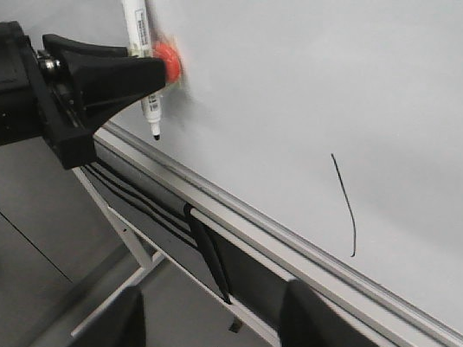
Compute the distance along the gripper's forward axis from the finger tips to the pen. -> Around 20.4 cm.
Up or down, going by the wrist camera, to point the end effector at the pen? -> Up.
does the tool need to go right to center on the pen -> No.
